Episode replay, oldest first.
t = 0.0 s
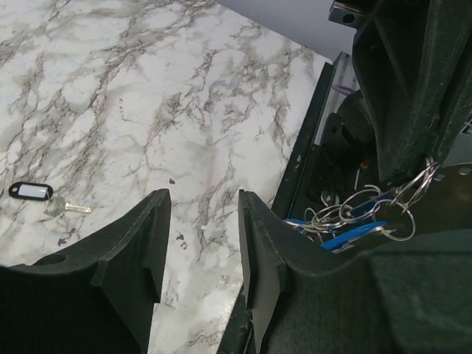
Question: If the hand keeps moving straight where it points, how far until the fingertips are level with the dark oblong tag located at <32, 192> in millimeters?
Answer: About 136 mm along the axis.

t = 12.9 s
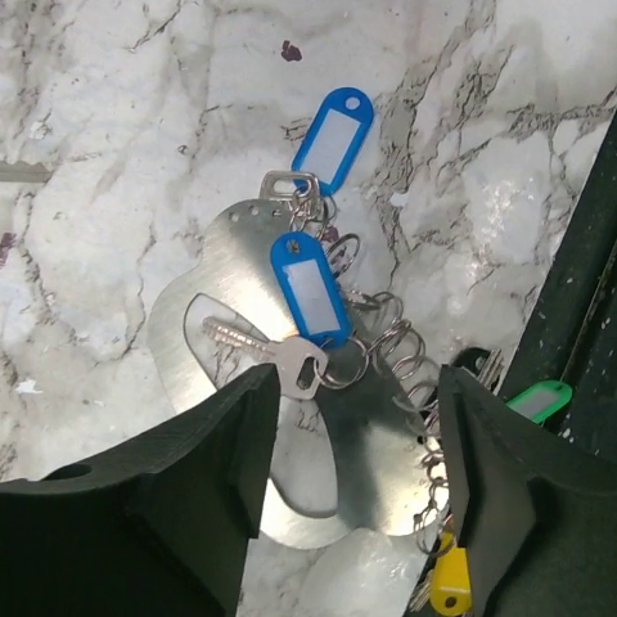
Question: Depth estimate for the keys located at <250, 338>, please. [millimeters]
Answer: Around 205 mm.

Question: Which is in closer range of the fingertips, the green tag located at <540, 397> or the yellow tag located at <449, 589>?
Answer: the green tag

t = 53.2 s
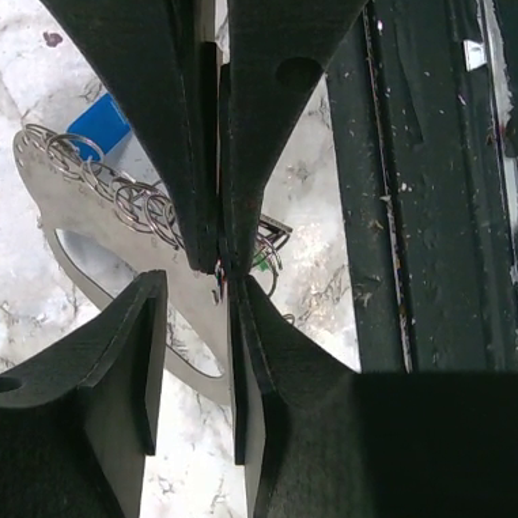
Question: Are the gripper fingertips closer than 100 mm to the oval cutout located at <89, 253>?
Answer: no

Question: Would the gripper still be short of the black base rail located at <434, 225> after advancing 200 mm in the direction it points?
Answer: no

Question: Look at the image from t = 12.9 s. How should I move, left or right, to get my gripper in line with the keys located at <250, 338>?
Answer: The keys located at <250, 338>? left.

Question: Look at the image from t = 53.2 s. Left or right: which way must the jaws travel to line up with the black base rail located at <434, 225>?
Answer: right

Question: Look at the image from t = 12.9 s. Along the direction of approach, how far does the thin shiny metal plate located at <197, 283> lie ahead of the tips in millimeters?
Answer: Looks like 59 mm.

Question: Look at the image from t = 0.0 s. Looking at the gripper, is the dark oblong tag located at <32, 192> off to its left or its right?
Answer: Easy: left.

